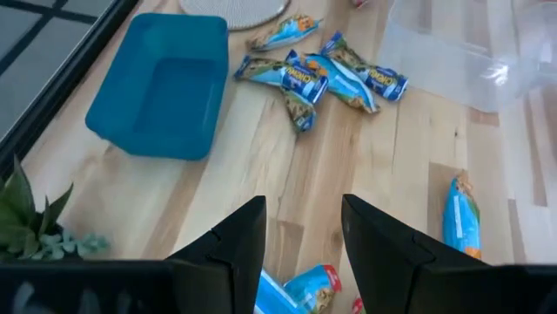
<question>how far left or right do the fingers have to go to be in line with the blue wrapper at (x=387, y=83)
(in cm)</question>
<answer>Right: 13.3cm.</answer>
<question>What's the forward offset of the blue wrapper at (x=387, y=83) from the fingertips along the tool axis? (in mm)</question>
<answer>About 295mm.</answer>
